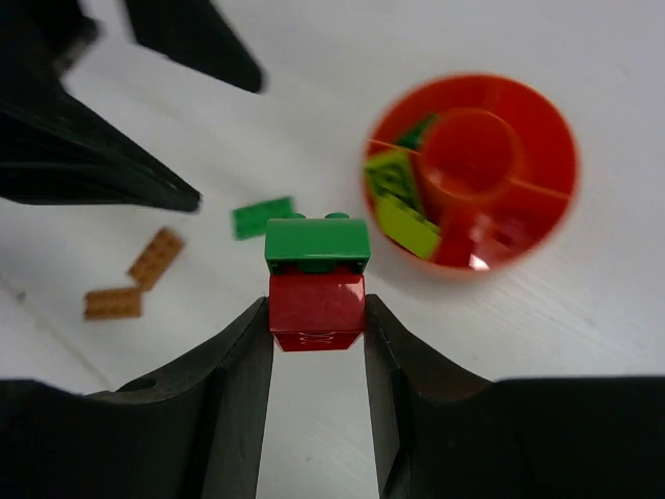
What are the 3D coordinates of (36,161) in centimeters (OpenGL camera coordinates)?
(-11.5, 3.5, -15.7)

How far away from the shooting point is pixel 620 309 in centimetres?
33.3

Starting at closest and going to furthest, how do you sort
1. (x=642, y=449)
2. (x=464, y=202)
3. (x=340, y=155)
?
(x=642, y=449) → (x=464, y=202) → (x=340, y=155)

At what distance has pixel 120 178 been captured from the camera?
0.16 meters

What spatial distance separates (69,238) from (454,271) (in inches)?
16.84

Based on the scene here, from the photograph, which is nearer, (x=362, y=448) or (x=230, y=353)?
(x=230, y=353)

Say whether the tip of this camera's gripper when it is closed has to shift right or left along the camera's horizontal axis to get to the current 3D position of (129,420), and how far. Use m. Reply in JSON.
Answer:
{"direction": "left", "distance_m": 0.018}

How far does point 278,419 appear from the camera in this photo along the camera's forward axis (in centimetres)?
37.5

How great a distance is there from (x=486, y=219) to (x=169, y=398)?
30.1 cm

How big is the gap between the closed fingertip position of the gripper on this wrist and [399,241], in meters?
0.14

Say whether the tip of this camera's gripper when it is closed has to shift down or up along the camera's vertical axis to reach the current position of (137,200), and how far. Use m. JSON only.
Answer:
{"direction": "up", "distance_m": 0.041}

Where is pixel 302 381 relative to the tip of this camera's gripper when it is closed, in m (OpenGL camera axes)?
(-0.024, -0.099, -0.228)

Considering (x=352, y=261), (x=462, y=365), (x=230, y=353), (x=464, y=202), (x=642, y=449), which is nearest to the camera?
(x=642, y=449)

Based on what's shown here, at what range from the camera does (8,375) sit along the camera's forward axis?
1.461ft

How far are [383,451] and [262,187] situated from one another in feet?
1.19

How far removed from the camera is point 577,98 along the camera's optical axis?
1.224 ft

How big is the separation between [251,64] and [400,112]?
0.475 feet

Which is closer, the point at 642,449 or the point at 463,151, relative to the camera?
the point at 642,449

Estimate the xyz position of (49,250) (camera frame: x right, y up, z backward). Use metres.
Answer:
(-0.329, 0.003, -0.469)

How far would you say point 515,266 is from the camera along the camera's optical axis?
356mm

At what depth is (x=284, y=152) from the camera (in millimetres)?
427

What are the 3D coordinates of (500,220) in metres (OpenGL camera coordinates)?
(0.127, 0.024, -0.313)

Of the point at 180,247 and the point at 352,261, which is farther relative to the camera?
the point at 180,247

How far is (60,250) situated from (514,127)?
487mm

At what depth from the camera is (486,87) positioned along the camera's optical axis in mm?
305

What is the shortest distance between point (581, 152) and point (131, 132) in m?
0.47

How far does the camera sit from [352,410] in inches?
14.28
